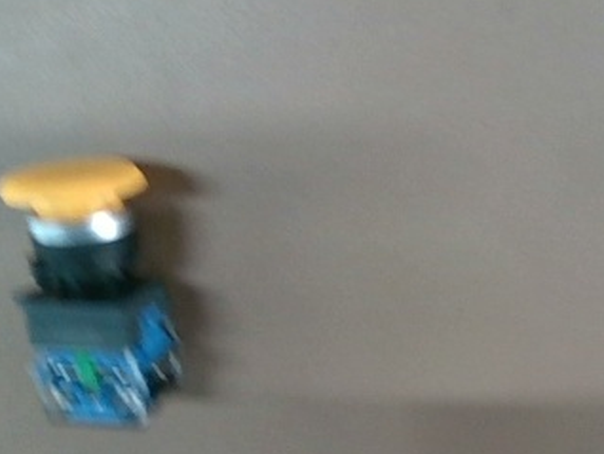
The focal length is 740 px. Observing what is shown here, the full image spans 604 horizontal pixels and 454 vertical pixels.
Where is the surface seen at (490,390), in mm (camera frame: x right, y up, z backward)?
(59, -51, -224)

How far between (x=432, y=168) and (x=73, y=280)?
0.361 ft

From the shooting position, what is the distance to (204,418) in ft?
0.84

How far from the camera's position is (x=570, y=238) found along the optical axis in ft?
0.68

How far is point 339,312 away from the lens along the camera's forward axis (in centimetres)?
23.3

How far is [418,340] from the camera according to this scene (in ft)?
0.74

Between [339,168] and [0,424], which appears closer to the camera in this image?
[339,168]

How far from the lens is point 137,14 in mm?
229

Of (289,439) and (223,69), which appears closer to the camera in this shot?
(223,69)

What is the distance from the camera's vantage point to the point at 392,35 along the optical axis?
0.686 ft

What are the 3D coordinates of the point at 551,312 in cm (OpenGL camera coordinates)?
(7.5, -2.5, -21.3)

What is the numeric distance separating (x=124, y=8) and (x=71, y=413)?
124 mm

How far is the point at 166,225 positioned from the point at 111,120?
0.04 meters

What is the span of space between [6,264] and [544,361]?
0.18m

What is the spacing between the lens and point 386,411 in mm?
236

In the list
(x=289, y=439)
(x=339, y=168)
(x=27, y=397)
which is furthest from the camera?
(x=27, y=397)

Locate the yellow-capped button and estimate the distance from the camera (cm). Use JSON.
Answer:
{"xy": [88, 293], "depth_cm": 22.5}

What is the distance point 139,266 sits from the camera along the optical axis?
0.25m
